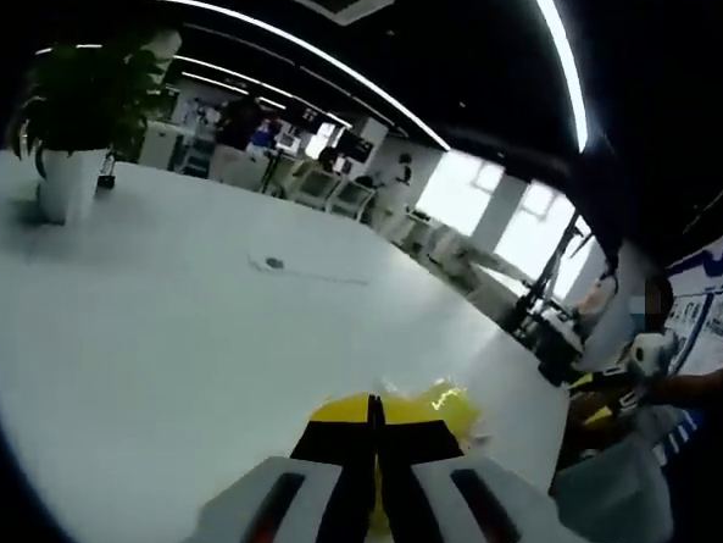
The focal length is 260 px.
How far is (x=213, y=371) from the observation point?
214 millimetres

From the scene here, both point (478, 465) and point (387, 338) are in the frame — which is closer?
point (478, 465)

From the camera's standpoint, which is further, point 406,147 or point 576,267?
point 406,147

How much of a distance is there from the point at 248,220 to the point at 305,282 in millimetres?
287

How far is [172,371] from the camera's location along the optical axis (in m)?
0.18

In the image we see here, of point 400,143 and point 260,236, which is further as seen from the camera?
point 400,143

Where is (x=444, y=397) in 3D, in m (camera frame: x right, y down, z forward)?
(0.098, 0.150, 0.271)

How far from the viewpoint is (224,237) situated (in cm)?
47.8

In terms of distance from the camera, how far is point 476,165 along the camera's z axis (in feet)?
16.26

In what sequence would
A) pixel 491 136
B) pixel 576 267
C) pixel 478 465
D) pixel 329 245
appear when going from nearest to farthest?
1. pixel 478 465
2. pixel 329 245
3. pixel 576 267
4. pixel 491 136

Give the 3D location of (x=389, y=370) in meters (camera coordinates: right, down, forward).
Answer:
(0.039, 0.141, 0.349)

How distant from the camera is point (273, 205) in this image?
867mm

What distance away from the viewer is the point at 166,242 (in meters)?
0.35

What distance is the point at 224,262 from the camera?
15.61 inches

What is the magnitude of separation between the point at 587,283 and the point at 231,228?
492.1 cm

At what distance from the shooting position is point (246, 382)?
22.4 centimetres

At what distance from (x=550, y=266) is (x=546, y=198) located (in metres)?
4.40

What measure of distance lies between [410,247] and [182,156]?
161.41 inches

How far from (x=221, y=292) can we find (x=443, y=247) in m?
4.85

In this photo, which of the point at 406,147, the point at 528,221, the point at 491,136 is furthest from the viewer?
the point at 406,147

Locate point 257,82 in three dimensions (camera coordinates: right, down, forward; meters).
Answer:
(-2.546, -4.496, 4.578)

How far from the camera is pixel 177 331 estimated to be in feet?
0.74

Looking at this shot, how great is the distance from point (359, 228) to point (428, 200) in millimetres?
4972
